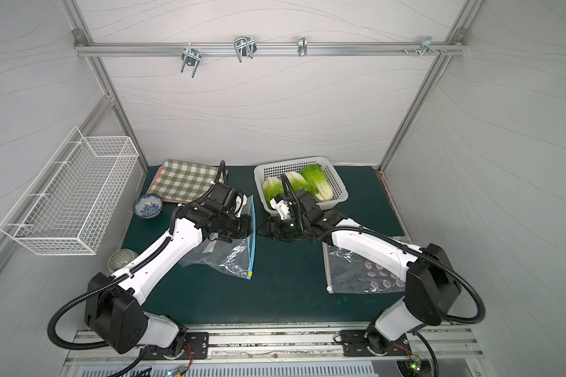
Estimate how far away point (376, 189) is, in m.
1.174
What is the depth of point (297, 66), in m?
0.890
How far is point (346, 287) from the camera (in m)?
0.868
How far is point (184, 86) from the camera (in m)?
0.945
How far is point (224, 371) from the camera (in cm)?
71.5
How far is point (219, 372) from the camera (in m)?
0.714
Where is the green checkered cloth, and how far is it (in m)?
(179, 181), 1.176 m
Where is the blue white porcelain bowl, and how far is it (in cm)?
(148, 206), 107.1 cm
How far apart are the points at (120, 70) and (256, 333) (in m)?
1.012
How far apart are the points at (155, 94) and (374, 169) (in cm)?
105.9
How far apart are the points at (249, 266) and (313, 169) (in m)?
0.531
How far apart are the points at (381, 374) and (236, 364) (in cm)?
41.4
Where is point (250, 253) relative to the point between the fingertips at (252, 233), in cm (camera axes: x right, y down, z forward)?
-0.5, 5.9, -2.1
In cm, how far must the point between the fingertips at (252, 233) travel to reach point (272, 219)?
10.0
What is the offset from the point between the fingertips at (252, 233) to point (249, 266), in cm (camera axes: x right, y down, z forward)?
-0.8, 9.8, -3.1
